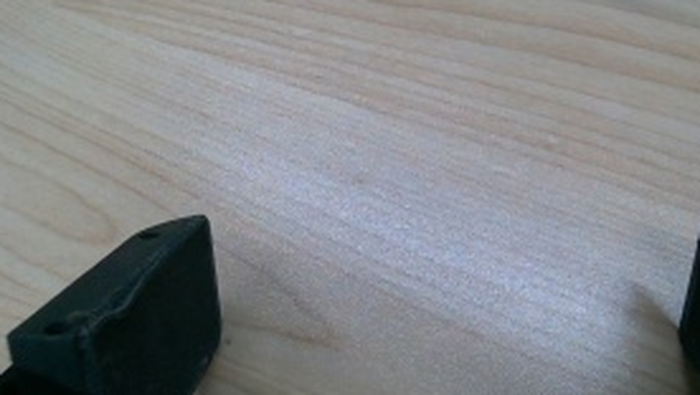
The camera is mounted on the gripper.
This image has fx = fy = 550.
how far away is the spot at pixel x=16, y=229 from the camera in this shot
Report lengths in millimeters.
117 mm.
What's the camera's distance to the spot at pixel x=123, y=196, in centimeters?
11.9 cm.
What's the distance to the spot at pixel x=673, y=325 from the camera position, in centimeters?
9.4 cm.
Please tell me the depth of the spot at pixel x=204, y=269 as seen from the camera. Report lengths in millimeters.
88 mm.
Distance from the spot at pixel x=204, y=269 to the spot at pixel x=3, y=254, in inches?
2.1 in.
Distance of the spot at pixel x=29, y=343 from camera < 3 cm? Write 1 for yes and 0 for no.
0
